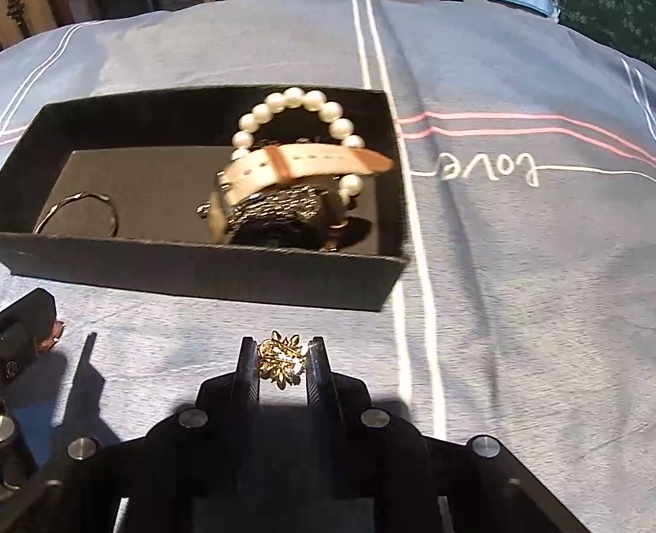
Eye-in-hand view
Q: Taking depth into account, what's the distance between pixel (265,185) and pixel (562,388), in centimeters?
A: 14.3 cm.
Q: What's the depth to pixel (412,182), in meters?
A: 0.186 m.
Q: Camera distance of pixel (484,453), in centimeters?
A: 6.8 cm.
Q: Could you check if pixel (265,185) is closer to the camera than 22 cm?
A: Yes.
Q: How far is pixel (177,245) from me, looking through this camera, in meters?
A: 0.115 m.
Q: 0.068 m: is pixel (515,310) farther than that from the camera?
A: Yes.
